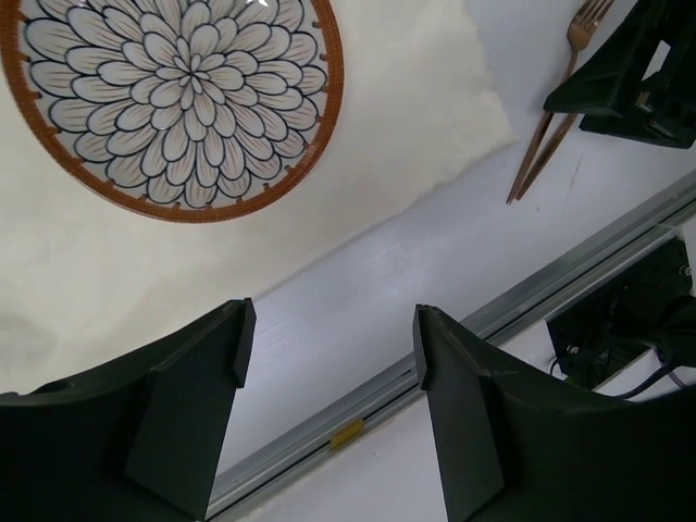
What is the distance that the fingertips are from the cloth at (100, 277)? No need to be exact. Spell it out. Two hundred thirty-seven millimetres
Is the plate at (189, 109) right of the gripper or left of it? Left
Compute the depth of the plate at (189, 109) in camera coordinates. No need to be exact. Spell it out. Three hundred one millimetres
